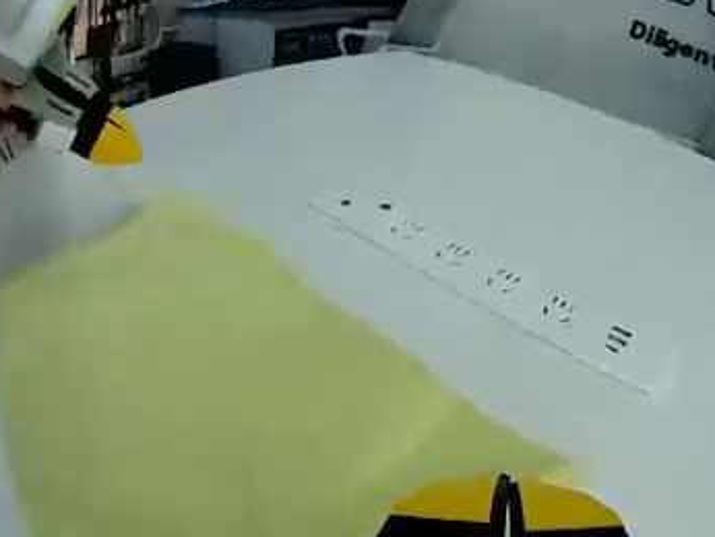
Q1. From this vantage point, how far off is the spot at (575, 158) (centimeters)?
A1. About 46.4 centimeters from the camera.

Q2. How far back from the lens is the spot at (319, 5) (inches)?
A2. Estimated at 81.8 inches.

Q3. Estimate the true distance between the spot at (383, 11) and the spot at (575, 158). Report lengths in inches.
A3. They're about 84.2 inches apart.

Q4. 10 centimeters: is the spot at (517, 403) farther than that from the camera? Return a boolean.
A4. true

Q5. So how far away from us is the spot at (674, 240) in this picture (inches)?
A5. It's roughly 12.8 inches from the lens.

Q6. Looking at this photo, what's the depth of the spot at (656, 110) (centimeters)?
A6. It's about 181.4 centimeters away.

